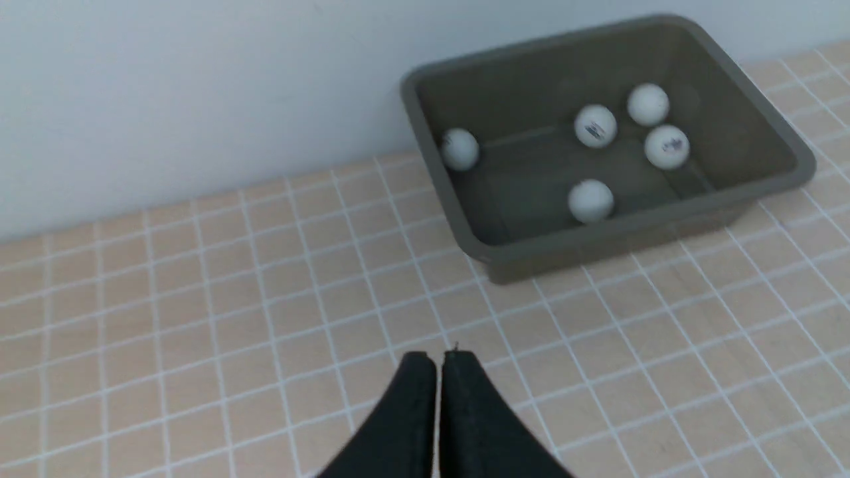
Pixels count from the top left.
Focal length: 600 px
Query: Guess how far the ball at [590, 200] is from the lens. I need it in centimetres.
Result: 54.1 cm
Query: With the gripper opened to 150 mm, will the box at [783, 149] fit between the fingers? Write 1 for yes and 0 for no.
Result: 0
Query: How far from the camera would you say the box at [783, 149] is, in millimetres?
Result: 505 mm
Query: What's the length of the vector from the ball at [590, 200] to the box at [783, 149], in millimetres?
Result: 160 mm
